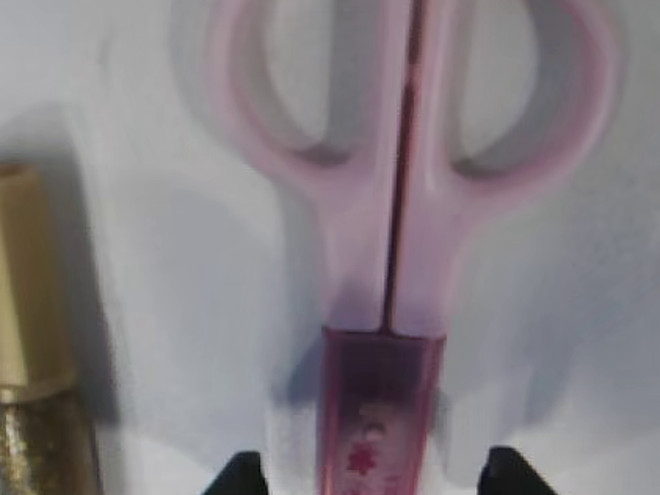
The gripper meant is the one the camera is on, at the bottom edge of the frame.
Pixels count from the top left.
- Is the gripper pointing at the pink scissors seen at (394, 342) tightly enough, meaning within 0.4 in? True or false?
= False.
